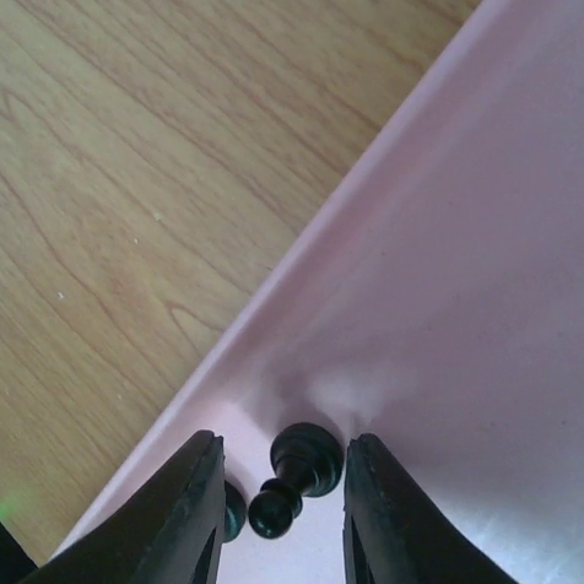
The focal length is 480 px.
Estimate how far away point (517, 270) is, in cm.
7.8
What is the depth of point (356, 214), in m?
0.085
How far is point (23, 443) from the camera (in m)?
0.152
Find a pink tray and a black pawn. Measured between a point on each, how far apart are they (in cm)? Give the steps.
Pink tray: pixel (470, 308), depth ~ 8.3 cm
Black pawn: pixel (306, 455), depth ~ 9.7 cm
Offset in the image plane ~ 4.1 cm
Depth offset = 9.7 - 8.3 = 1.4 cm
Total distance = sqrt(offset in the image plane**2 + depth offset**2) = sqrt(4.1**2 + 1.4**2) = 4.3 cm
